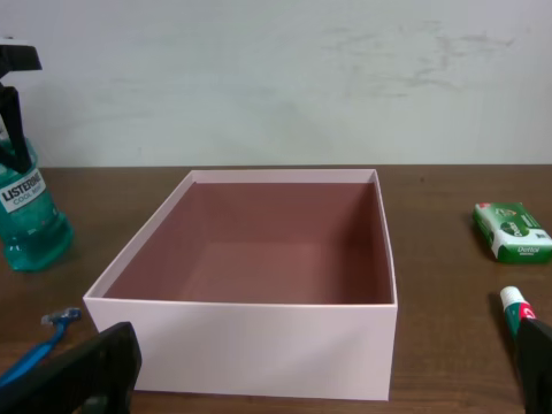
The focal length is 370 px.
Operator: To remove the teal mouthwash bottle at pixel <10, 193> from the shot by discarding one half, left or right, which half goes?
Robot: left
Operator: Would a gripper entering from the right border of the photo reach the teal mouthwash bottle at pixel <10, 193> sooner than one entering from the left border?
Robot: no
